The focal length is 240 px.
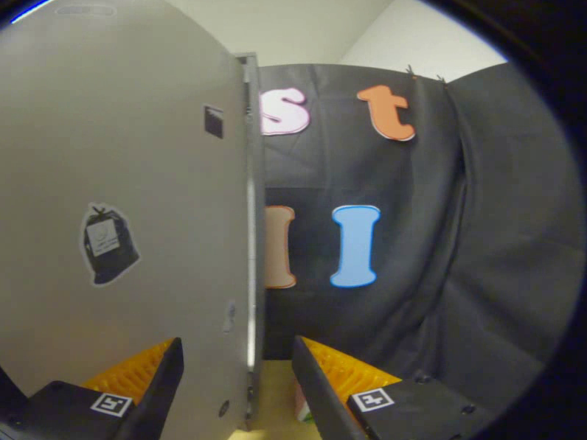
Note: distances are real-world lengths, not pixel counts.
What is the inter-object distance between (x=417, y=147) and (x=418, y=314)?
668 millimetres

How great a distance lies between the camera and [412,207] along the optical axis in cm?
73.9

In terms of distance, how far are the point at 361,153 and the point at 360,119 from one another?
0.146m

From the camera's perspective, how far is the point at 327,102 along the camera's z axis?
2.513 ft

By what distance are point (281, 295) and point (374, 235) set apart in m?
0.392

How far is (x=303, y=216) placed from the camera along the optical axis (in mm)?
786

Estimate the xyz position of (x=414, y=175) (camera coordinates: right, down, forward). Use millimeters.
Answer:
(413, -181, 735)

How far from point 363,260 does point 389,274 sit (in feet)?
0.365

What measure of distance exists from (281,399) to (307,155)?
0.878 meters

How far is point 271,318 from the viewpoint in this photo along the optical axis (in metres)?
0.813

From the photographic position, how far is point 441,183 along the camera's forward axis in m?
0.701

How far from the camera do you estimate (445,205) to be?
2.311ft

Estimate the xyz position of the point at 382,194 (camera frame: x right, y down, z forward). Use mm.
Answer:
(291, -100, 748)

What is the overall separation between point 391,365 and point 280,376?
19.81 inches

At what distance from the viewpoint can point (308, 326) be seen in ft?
2.599

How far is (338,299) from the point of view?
775mm

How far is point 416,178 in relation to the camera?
73.3 cm

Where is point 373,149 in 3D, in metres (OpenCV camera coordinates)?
(0.274, -0.268, 0.747)
